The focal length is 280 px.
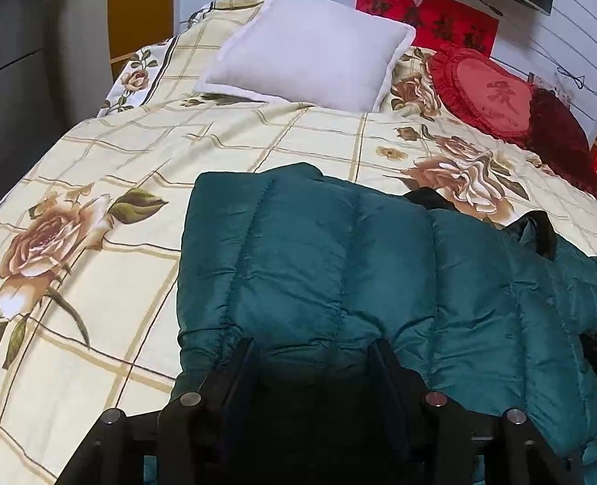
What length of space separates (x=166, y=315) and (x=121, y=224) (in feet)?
0.400

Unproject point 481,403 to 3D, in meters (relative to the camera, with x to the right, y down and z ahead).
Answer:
(0.078, 0.067, 0.086)

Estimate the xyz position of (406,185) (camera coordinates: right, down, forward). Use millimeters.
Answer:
(118, -66, 292)

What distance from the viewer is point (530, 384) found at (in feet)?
0.277

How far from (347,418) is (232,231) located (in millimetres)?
100

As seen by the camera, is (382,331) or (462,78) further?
(462,78)

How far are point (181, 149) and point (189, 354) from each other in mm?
283

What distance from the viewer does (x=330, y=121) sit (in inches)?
17.18

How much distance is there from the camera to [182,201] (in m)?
0.256

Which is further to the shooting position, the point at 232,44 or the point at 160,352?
the point at 232,44

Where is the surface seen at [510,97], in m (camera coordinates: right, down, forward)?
(0.669, -0.502, 0.630)

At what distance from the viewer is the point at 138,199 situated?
251 mm

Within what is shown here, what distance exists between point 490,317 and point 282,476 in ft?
0.378

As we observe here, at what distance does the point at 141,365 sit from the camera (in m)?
0.139

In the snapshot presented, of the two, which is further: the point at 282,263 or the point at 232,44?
the point at 232,44

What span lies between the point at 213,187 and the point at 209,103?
17.91 inches

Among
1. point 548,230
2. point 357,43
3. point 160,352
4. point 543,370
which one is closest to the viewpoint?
point 543,370

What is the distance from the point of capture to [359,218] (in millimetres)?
145

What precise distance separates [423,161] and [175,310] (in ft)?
1.157

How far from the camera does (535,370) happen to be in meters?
0.087

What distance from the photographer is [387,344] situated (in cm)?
10.0

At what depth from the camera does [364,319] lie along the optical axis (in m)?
0.113

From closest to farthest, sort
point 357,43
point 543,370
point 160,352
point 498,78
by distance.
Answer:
point 543,370
point 160,352
point 357,43
point 498,78
